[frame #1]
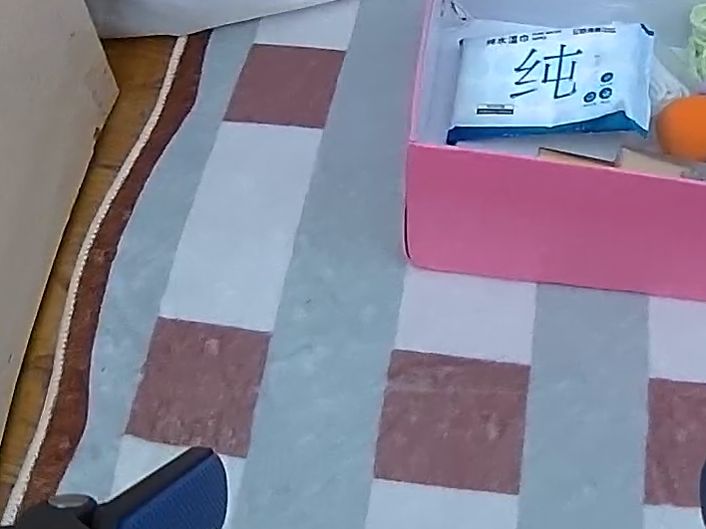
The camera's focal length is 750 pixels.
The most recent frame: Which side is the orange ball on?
right
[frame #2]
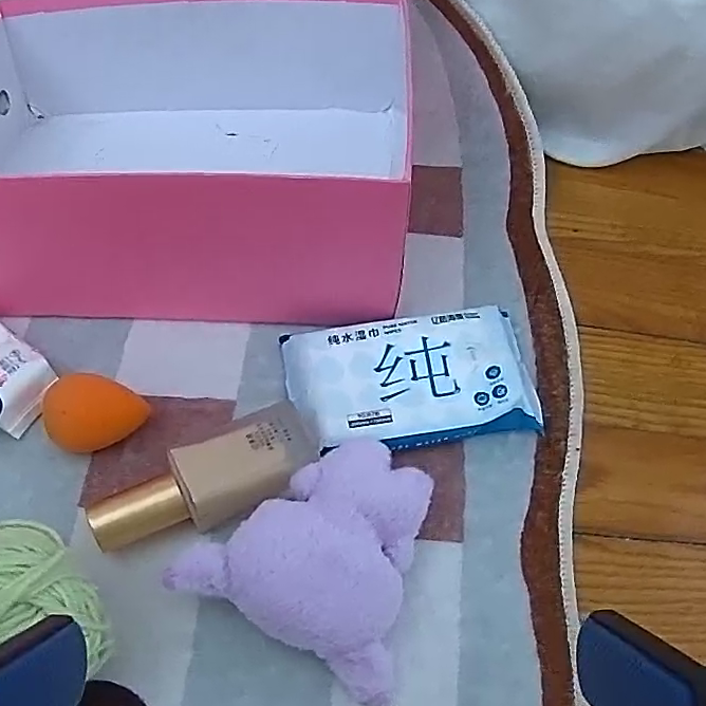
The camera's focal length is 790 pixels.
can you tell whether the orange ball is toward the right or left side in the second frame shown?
left
